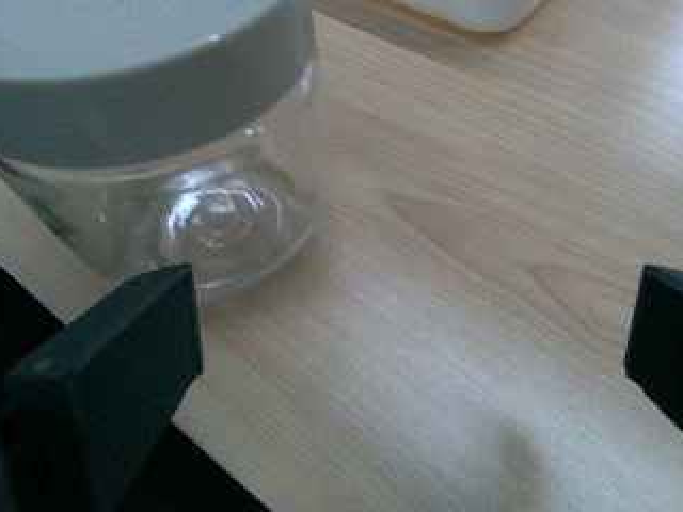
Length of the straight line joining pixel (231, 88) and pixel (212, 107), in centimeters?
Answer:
0.6 centimeters
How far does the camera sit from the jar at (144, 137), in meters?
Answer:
0.097 meters
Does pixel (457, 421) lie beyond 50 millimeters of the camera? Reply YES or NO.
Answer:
YES
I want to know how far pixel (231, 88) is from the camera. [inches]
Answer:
3.8 inches
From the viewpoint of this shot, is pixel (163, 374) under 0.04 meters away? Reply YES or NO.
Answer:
NO
